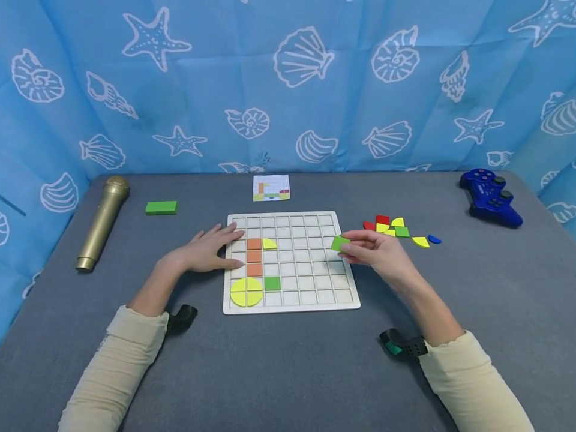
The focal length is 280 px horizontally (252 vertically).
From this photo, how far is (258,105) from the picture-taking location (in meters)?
0.535

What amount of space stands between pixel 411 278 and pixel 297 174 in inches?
14.80

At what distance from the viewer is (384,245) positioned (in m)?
0.433

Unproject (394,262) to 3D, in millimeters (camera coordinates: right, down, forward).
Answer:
(150, 73, 411)

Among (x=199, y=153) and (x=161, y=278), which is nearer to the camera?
(x=161, y=278)

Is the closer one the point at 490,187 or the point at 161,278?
the point at 161,278

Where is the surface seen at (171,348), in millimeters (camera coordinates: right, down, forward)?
(-176, 221, 420)

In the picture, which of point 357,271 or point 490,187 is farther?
point 490,187

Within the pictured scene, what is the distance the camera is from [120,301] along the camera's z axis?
0.462m

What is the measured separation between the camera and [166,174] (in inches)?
26.89

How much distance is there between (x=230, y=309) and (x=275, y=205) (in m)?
0.255

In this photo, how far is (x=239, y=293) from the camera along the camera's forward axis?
1.560ft

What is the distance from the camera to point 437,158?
2.187ft

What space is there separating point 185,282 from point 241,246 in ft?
0.398

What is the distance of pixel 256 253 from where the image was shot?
20.70 inches

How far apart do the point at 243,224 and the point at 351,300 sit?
256mm

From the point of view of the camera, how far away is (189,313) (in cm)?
43.3

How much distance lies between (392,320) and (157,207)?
49.4 centimetres

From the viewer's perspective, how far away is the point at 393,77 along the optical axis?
50.2 cm

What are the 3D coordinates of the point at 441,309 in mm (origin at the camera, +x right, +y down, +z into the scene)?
(193, 132, 374)

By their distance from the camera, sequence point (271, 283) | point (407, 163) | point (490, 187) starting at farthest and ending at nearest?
point (407, 163), point (490, 187), point (271, 283)

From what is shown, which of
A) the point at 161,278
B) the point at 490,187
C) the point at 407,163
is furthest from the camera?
the point at 407,163

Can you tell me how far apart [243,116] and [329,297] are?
40.1 cm
